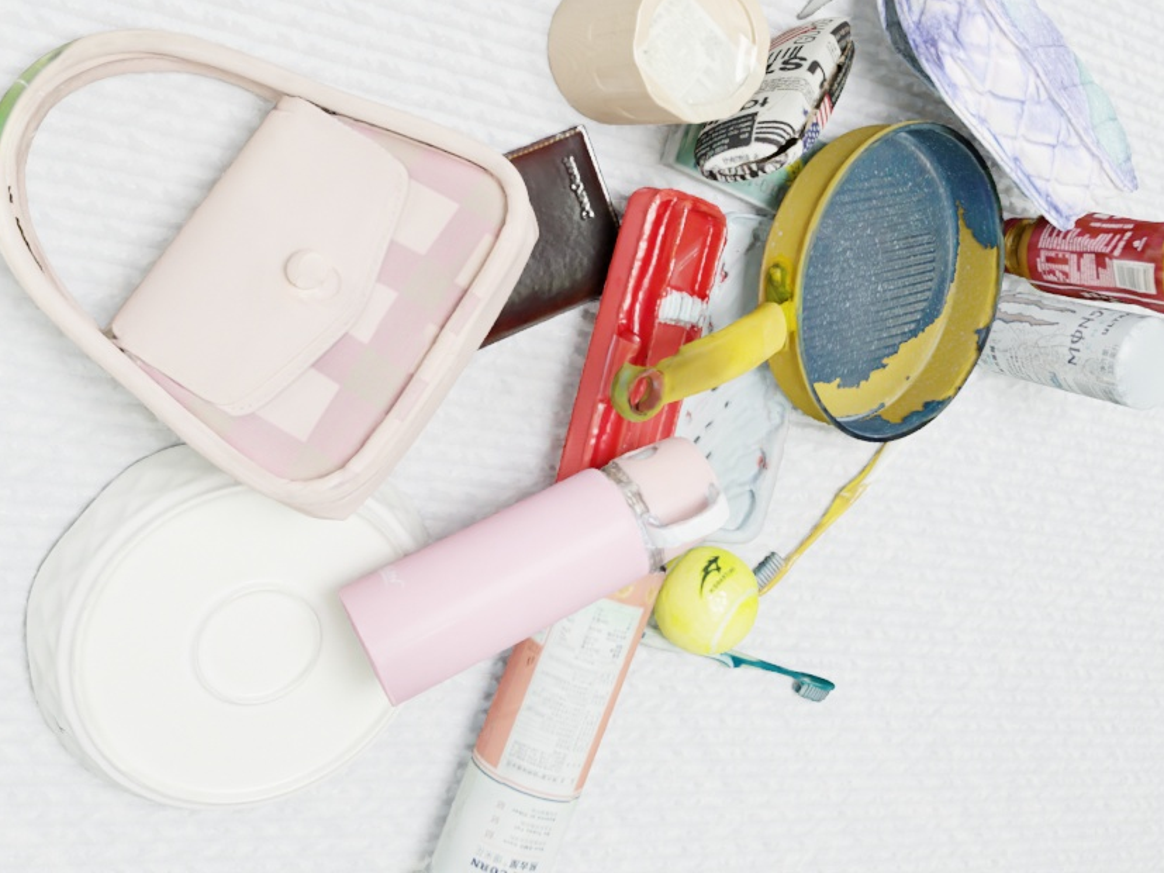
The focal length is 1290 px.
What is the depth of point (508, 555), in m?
0.628
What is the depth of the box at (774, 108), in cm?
71.1
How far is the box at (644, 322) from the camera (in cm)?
76.3
